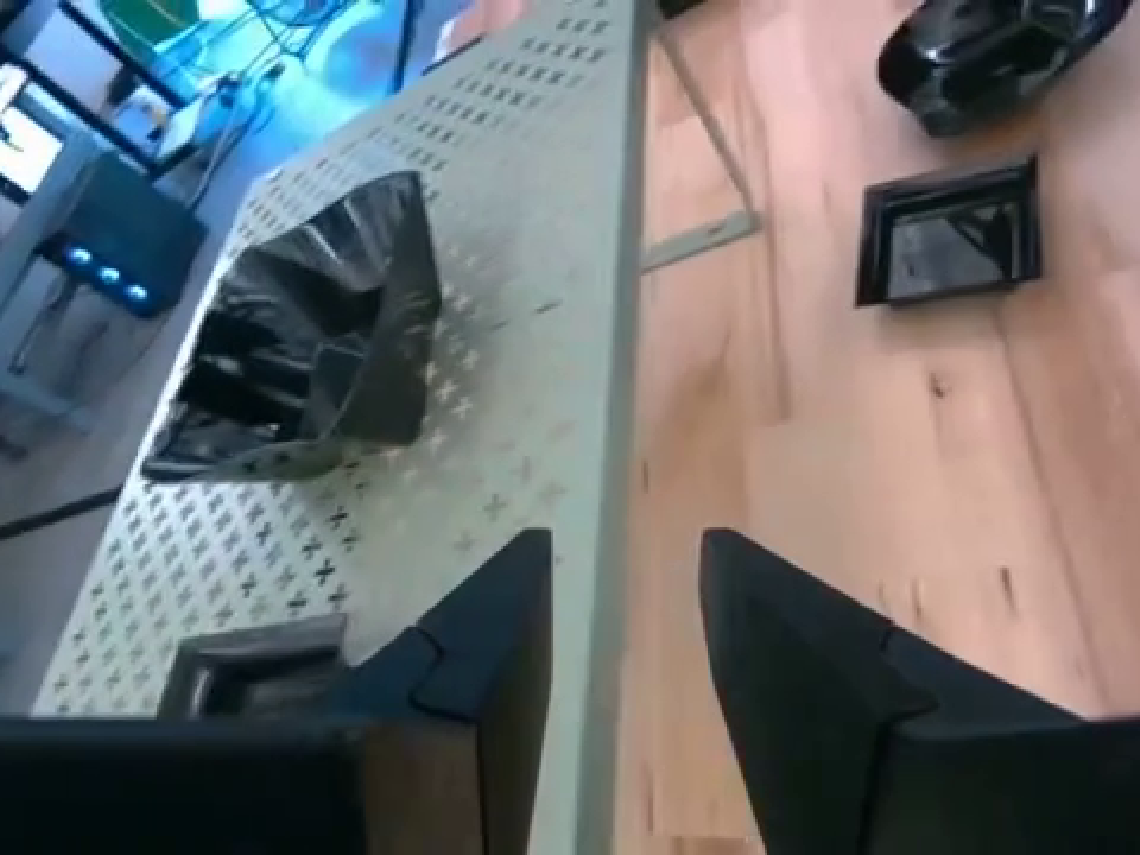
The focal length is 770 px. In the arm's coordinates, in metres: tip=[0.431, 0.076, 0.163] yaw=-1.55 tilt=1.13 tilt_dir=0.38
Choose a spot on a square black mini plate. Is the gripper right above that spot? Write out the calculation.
Square black mini plate: pixel (948, 222)
Going straight down, the gripper lands at: (955, 796)
Gap right in the image ≈ 0.061 m
Gap up in the image ≈ 0.193 m
Image right, in the arm's axes = (cos(yaw), sin(yaw)) = (cos(-1.55), sin(-1.55)) = (0.021, -1.000)
Image up, in the arm's axes = (-sin(yaw), cos(yaw)) = (1.000, 0.021)
Move = gap right × image right + gap up × image up = 0.061 × (0.021, -1.000) + 0.193 × (1.000, 0.021) = (0.194, -0.057) m
Target = tip + move = (0.431, 0.076) + (0.194, -0.057) = (0.625, 0.019) m
Distance to move = √(0.194² + (-0.057)²) = 0.202 m
Lined up (within 0.02 m)? 0.202 ≥ 0.02, so no
